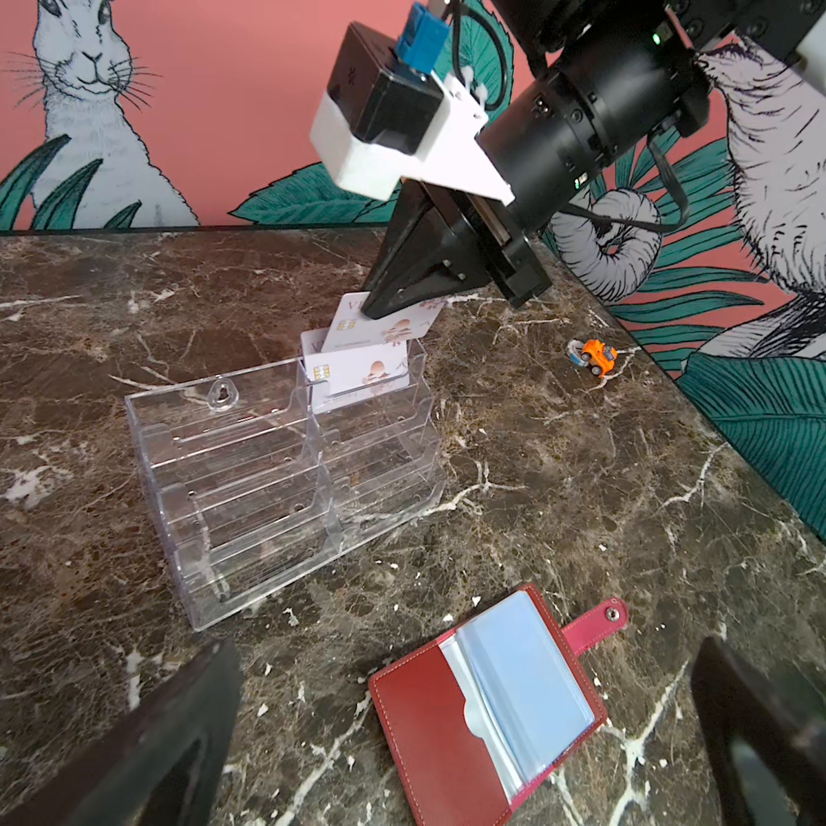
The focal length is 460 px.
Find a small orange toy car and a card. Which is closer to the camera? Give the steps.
Small orange toy car: at (591, 354), depth ≈ 60.9 cm
Card: at (361, 374), depth ≈ 35.0 cm
Comparison: 35.0 < 60.9
Closer to the camera: card
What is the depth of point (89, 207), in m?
0.460
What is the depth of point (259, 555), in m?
0.326
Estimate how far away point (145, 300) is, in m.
0.419
